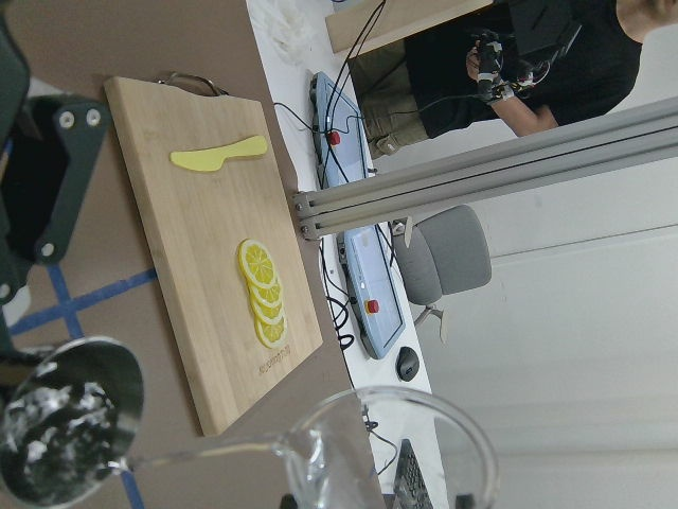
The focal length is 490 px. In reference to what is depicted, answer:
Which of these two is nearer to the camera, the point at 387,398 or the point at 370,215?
the point at 387,398

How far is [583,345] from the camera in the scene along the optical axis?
8.055 feet

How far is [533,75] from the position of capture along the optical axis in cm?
114.8

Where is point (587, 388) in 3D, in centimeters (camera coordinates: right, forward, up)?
(125.9, 249.4, -69.2)

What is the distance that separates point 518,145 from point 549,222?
6.497 ft

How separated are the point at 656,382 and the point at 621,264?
24.14 inches

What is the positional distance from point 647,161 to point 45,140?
1.863ft

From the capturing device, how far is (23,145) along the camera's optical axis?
16.5 cm

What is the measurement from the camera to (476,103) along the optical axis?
1.538m

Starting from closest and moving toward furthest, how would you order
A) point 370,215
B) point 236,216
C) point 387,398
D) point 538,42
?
point 387,398
point 236,216
point 370,215
point 538,42

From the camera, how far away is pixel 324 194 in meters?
0.663

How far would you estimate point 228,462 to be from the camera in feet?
1.565

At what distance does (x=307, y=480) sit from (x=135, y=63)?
1.471 ft

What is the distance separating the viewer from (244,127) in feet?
1.905

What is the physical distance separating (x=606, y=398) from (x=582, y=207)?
0.985 m

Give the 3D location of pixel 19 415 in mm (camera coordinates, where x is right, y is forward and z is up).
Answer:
(-97, 148, -49)

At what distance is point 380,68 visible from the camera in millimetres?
1530

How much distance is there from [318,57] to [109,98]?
2.663 ft

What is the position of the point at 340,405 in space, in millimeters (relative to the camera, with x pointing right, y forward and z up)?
(0, 171, -53)

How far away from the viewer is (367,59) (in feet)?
5.008

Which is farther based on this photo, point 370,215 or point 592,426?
point 592,426

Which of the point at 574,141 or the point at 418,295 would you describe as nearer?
the point at 574,141

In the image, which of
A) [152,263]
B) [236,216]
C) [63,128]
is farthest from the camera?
[236,216]
